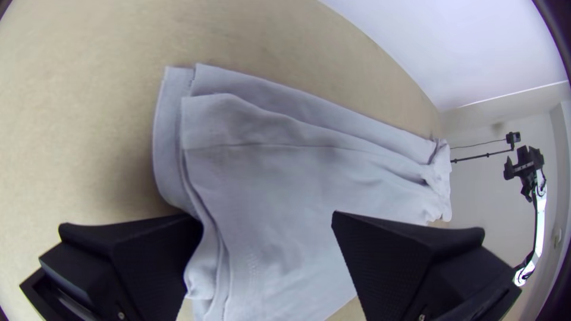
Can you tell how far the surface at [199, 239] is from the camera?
3.8 in.
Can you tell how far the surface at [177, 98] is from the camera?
4.3 in.
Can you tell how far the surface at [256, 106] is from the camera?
5.1 in.
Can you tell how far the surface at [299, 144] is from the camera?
5.7 in.
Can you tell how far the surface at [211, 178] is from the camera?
4.2 in.
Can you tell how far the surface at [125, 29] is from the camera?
3.5 in.
